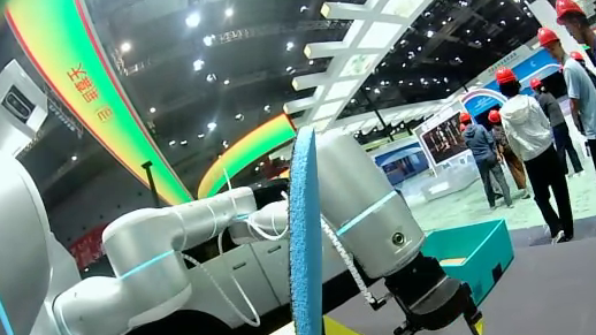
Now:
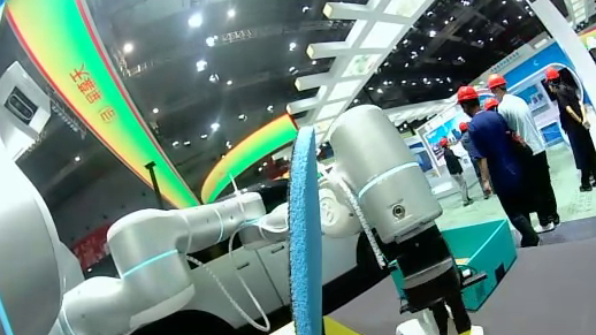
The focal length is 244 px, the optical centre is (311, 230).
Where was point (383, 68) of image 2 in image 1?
[380, 68]
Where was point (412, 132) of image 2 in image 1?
[409, 133]
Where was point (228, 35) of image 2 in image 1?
[225, 34]
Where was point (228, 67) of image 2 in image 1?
[225, 66]
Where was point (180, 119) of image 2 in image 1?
[177, 117]
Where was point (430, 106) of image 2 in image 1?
[427, 106]
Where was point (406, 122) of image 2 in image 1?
[403, 122]
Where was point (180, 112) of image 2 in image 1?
[177, 111]
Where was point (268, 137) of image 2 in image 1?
[265, 137]
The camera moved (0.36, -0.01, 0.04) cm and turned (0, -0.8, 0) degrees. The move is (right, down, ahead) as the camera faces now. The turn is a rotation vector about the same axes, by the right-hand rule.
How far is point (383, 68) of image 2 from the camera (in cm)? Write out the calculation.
Same point in image 1: (380, 68)
Lens distortion: too large to triangulate
Depth ~ 633.0 cm
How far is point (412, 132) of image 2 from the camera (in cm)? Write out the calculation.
Same point in image 1: (409, 133)
Lens distortion: too large to triangulate
Depth ~ 737.1 cm
